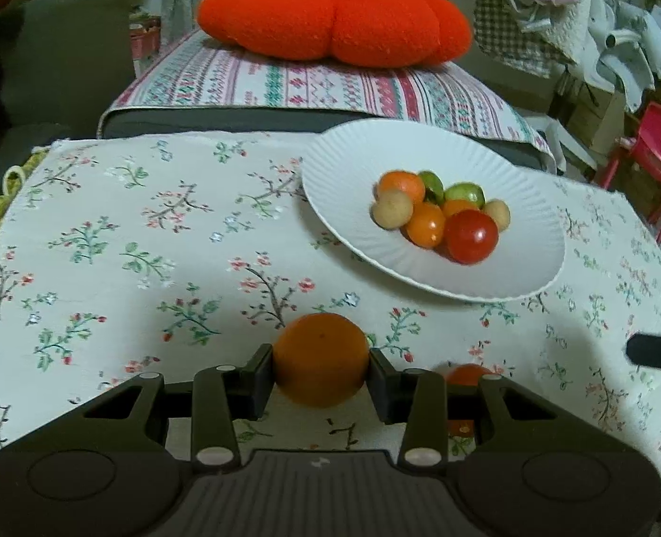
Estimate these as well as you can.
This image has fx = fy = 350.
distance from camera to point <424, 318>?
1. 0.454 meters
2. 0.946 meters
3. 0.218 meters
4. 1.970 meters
3
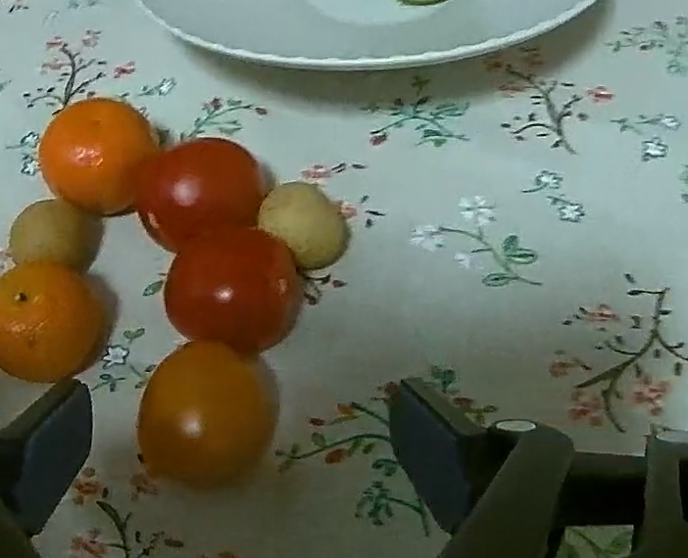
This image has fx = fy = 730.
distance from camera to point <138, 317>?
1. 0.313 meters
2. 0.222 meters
2
